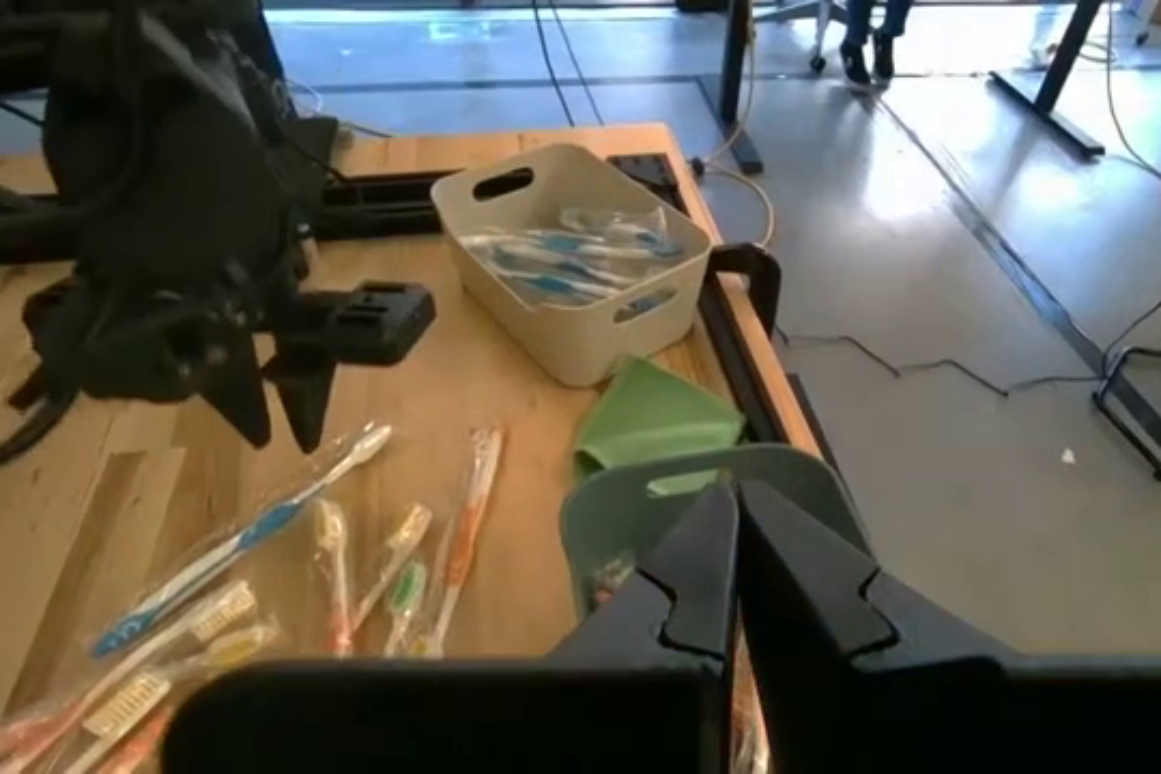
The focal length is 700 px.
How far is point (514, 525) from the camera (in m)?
0.42
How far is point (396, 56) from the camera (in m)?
2.88
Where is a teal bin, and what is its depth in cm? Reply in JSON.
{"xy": [618, 517], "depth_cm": 36.9}
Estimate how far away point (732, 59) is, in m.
2.50
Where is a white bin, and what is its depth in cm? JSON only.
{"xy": [575, 340], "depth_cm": 46.4}
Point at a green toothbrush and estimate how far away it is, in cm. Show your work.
Location: (409, 592)
Edges: (387, 639), (422, 563)
Size in pixels = √((422 − 387)² + (639 − 563)²) = 84 px
Real size ≈ 4.2 cm
Distance = focal length × real size ÷ size in pixels = 700 × 4.2 ÷ 84 = 35.0 cm
